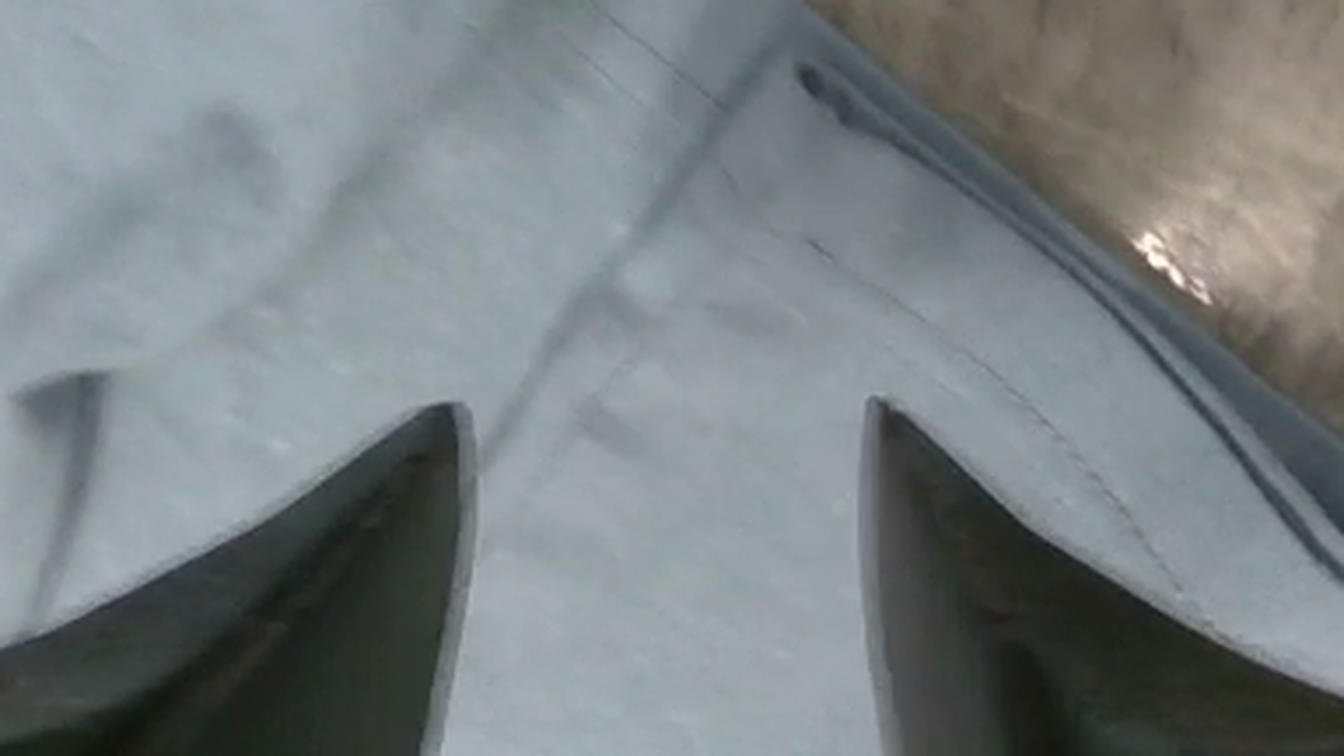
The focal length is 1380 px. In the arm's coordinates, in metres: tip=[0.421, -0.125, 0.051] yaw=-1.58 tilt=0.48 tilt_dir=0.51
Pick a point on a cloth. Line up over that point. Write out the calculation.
Cloth: pixel (134, 71)
Going straight down, the gripper lands at: (743, 292)
Offset right in the image ≈ -0.086 m
Offset up in the image ≈ 0.024 m
Image right, in the arm's axes = (cos(yaw), sin(yaw)) = (cos(-1.58), sin(-1.58)) = (-0.009, -1.000)
Image up, in the arm's axes = (-sin(yaw), cos(yaw)) = (1.000, -0.009)
Move = offset right × image right + offset up × image up = -0.086 × (-0.009, -1.000) + 0.024 × (1.000, -0.009) = (0.025, 0.086) m
Target = tip + move = (0.421, -0.125) + (0.025, 0.086) = (0.446, -0.039) m
Length of the move = √(0.025² + 0.086²) = 0.090 m
Lined up to begin with (within 0.02 m)? 0.090 ≥ 0.02, so no
